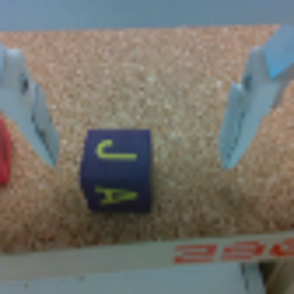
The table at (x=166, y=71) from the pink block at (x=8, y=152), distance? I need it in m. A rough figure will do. 0.13 meters.
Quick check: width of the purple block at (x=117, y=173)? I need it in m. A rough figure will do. 0.03 meters.
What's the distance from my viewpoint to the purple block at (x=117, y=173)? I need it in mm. 174 millimeters.
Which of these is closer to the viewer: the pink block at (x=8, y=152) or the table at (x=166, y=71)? The pink block.
